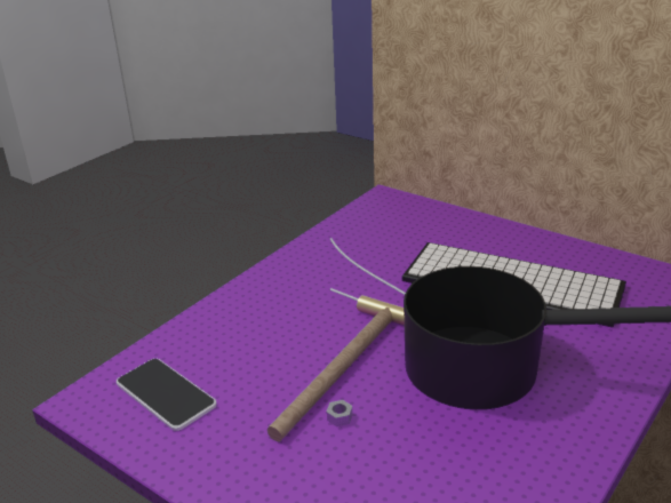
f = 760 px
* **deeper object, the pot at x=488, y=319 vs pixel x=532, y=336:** The pot at x=488, y=319.
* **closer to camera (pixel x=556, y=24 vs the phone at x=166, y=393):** The phone at x=166, y=393.
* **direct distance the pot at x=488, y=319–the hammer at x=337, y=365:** 0.3 m.
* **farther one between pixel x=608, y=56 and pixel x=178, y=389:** Pixel x=608, y=56.
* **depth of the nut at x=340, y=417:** 1.0 m.
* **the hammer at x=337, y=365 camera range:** 1.1 m.
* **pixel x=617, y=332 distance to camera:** 1.2 m.
